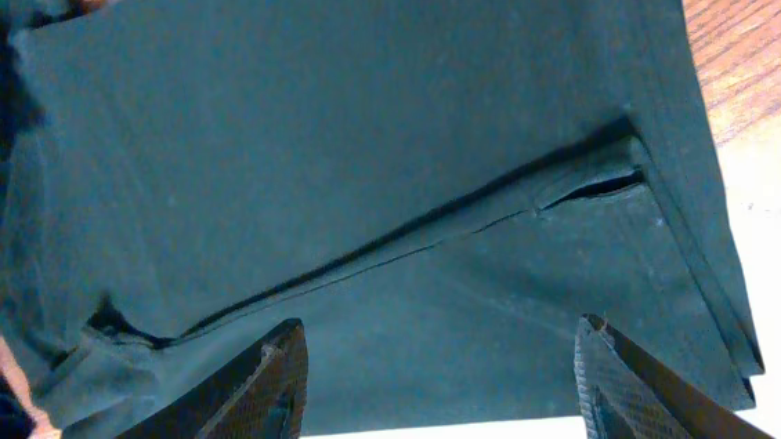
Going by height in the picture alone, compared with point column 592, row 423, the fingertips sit higher.
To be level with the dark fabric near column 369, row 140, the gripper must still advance 17cm.
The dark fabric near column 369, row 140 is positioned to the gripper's left.
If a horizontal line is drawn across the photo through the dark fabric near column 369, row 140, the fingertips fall below it.
